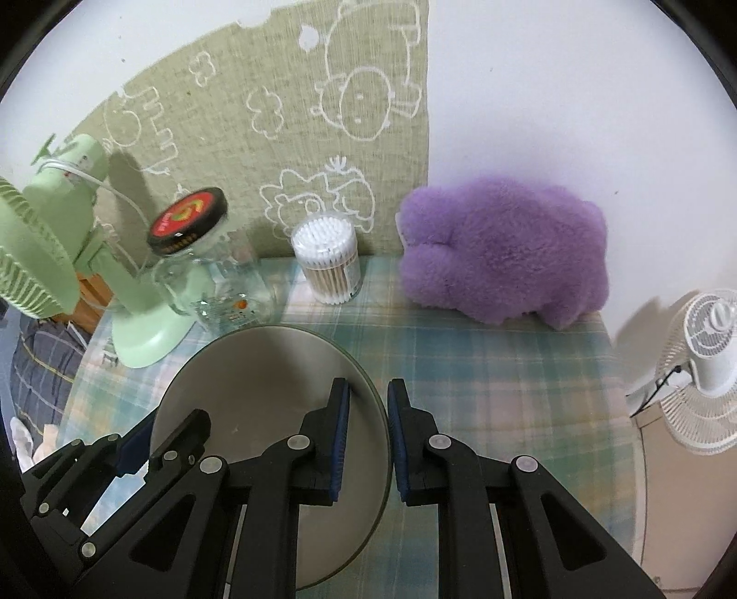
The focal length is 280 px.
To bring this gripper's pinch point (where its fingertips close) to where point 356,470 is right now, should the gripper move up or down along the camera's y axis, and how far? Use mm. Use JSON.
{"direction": "down", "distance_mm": 31}

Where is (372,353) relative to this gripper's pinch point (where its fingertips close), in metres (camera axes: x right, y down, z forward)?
(0.005, -0.003, 0.118)

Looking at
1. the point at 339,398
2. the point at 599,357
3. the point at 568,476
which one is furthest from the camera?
the point at 599,357

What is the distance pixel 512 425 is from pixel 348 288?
7.58 inches

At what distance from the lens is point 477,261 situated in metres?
0.219

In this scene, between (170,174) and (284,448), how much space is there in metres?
0.338

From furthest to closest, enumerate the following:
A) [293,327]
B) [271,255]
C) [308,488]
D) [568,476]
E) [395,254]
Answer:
[271,255] > [395,254] > [568,476] > [293,327] > [308,488]

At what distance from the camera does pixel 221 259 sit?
7.43 inches

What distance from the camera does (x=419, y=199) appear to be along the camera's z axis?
23.1 centimetres

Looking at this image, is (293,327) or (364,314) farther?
(364,314)

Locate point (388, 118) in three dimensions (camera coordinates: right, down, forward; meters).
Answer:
(0.020, -0.170, 0.202)

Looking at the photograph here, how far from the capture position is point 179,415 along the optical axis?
0.123 meters

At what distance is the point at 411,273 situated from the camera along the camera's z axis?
24.5 cm

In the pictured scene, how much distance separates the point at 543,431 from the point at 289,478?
0.212m

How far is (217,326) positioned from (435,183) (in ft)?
0.800

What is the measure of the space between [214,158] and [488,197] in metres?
0.271

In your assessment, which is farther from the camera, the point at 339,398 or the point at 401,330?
the point at 401,330

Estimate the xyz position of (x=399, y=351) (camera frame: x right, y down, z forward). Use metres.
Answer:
(0.030, 0.031, 0.246)

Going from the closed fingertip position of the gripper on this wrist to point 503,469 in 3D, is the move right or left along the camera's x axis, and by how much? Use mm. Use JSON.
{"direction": "right", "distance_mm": 41}

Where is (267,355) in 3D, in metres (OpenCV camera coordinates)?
(-0.053, 0.022, 0.146)

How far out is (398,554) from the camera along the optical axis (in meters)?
0.147

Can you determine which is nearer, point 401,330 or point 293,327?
point 293,327

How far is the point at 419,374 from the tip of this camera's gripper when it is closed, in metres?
0.111

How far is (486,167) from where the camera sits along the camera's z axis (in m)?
0.226

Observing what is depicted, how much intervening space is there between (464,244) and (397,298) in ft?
0.287

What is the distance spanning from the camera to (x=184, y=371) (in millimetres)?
130

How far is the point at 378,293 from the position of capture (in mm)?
286
